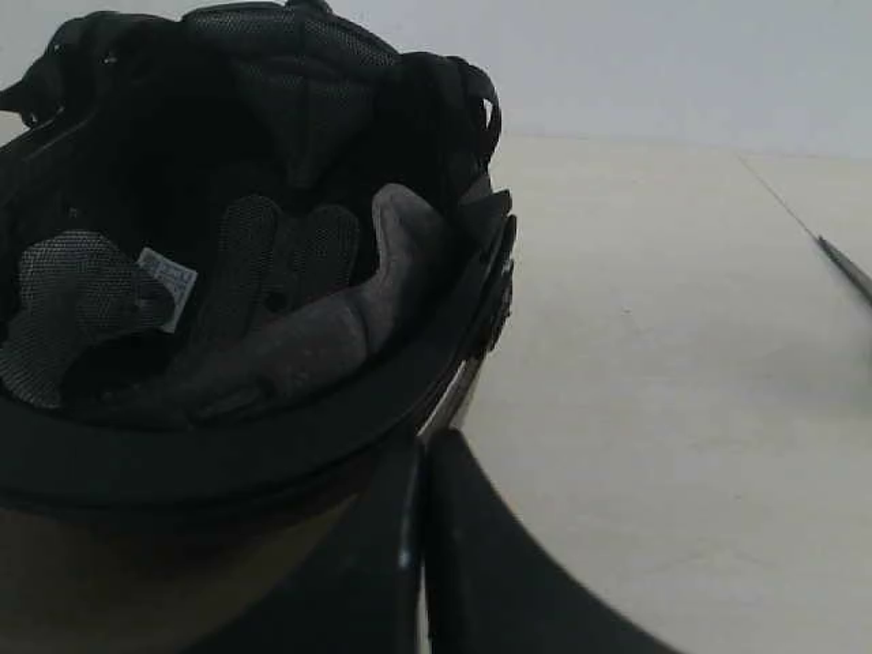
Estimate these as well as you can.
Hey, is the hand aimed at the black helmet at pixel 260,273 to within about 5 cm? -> No
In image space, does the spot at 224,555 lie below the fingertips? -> Yes
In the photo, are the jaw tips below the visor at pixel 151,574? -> No
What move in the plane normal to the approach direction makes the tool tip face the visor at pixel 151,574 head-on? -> 11.0 cm to the left and 12.4 cm down
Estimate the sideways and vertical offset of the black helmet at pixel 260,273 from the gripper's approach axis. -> 9.1 cm to the left and 4.3 cm down
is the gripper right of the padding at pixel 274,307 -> Yes
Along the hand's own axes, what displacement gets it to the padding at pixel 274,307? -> 8.2 cm to the left, 5.8 cm down and 23.4 cm forward
